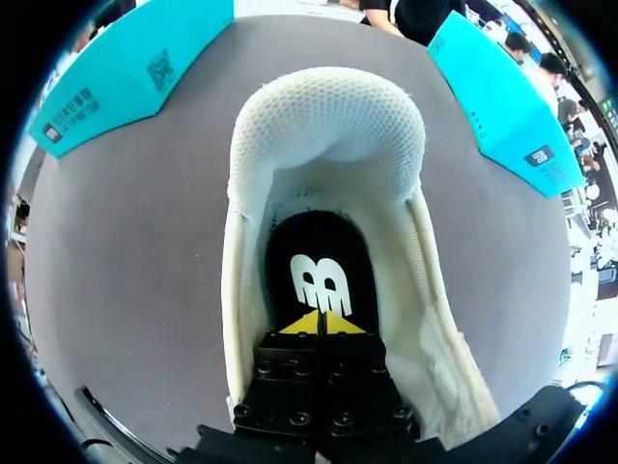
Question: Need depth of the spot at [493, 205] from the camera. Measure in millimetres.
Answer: 190 mm, roughly.

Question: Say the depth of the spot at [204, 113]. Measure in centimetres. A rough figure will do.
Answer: Estimated at 15 cm.

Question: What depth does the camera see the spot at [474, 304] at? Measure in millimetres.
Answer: That's 160 mm.

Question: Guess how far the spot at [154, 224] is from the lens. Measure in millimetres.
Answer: The spot at [154, 224] sits about 124 mm away.

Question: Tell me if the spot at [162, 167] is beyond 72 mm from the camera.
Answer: yes

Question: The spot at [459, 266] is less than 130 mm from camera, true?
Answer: no

